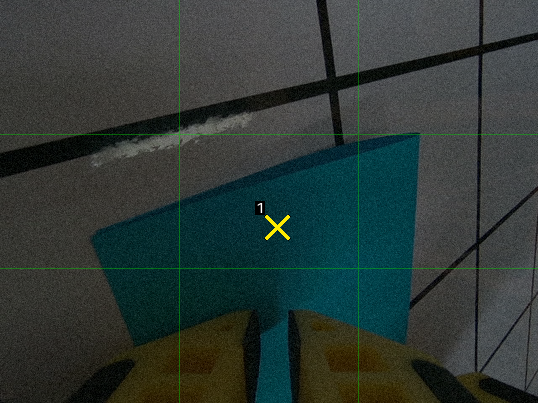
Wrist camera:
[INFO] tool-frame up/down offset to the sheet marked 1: 28 mm up
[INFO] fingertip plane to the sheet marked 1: 7 mm
